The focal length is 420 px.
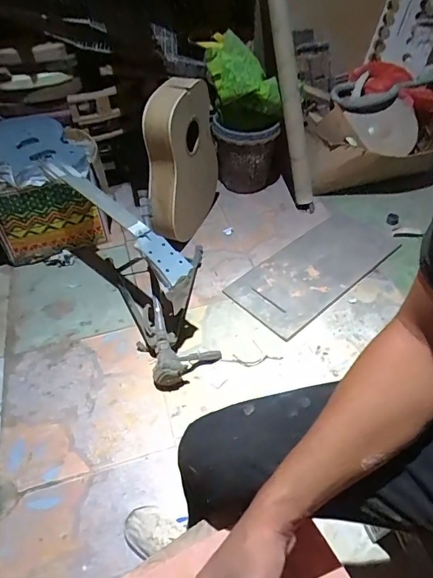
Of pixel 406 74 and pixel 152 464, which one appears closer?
pixel 152 464

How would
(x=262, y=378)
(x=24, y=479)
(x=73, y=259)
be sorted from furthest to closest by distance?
(x=73, y=259), (x=262, y=378), (x=24, y=479)

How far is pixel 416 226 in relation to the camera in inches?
57.78

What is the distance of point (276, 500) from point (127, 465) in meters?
0.66

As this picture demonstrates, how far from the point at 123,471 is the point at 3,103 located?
129.0 cm

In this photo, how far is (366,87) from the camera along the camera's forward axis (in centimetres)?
167.6

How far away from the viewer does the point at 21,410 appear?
104.3cm

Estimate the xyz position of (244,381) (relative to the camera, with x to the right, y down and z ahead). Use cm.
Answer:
(7.5, 24.5, 110.4)

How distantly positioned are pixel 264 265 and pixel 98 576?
0.94 m

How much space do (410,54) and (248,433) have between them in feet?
6.37

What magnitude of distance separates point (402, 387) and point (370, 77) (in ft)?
5.65

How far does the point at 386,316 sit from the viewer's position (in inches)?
48.57

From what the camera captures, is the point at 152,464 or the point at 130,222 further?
the point at 130,222

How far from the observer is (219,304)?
4.063 feet

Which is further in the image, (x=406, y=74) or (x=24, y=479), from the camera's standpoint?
(x=406, y=74)

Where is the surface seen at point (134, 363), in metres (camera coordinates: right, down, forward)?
(-0.225, 0.205, 1.139)

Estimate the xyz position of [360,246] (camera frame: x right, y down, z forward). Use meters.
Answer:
(0.499, -0.147, 1.440)

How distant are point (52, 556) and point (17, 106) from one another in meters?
1.41

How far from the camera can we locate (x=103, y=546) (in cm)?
83.8

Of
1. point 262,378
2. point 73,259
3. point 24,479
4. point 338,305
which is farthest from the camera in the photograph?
point 73,259

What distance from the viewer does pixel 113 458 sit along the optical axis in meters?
0.96

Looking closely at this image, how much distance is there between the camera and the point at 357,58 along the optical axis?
6.083ft

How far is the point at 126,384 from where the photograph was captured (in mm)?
1094
